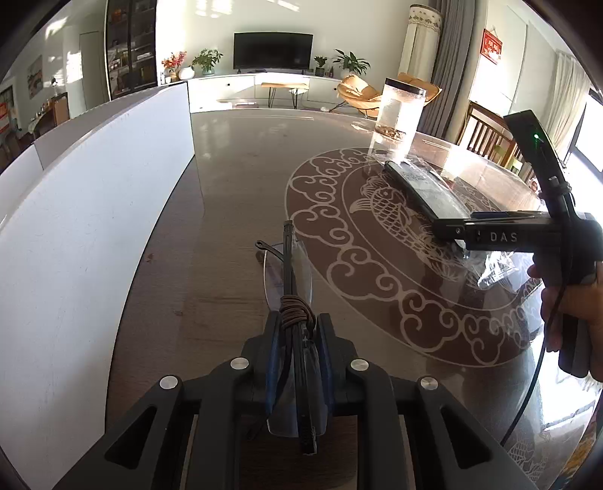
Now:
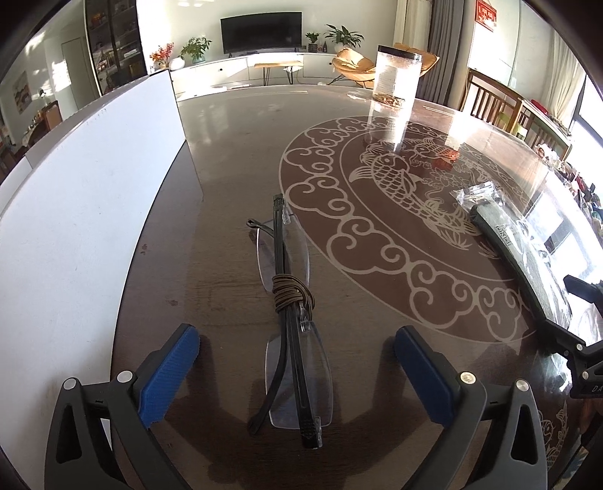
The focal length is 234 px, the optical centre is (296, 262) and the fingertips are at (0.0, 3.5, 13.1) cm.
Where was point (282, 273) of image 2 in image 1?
[289, 294]
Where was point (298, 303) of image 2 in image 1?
[302, 323]
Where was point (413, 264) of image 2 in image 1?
[405, 292]
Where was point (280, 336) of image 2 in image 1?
[284, 351]
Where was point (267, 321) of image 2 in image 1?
[269, 338]
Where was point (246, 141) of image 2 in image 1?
[253, 163]
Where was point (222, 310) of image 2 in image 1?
[226, 325]
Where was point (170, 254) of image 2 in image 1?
[176, 266]
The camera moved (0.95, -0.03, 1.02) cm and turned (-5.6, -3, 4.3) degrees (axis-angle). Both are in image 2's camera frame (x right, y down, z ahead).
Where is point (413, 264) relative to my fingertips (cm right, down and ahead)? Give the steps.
Same point in image 1: (405, 292)
Lens distortion: small
Without the rotation = (405, 292) rotated by (5.6, 3, -4.3) degrees = (421, 261)
Shift in x = 421 - 413 = 8 px, too small to triangulate
Estimated depth: about 13.9 cm
Right of the camera: about 7.7 cm
Down from the camera: about 0.1 cm
Offset = (right, down, depth) - fingertips = (7.7, 0.1, 13.9) - (0.0, 3.5, 13.1) = (7.7, -3.4, 0.8) cm
Would the fingertips close on that exact spot? no
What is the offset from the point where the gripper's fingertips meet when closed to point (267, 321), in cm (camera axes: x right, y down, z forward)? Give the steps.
Same point in image 1: (269, 338)
Lens distortion: small
Without the rotation = (269, 338) rotated by (5.6, 3, -4.3) degrees = (287, 314)
Shift in x = 287 - 267 = 20 px
Pixels from centre = 287 - 296 = -9 px
Depth = (focal length * move right - pixels from centre * move ahead) / shift = (234 * 0.95 - (-9) * 1.02) / 20 = (222.3 - (-9.18)) / 20 = 231.48 / 20 = 11.6 cm
Right of the camera = (x - centre x) * depth / focal length = (267 - 296) * 11.6 / 234 = -1.4 cm
Down from the camera = (y - centre y) * depth / focal length = (321 - 262) * 11.6 / 234 = 2.9 cm
Offset = (right, down, depth) - fingertips = (-1.4, 2.9, 11.6) - (0.0, 3.5, 13.1) = (-1.4, -0.6, -1.5) cm
Would the fingertips close on that exact spot? yes
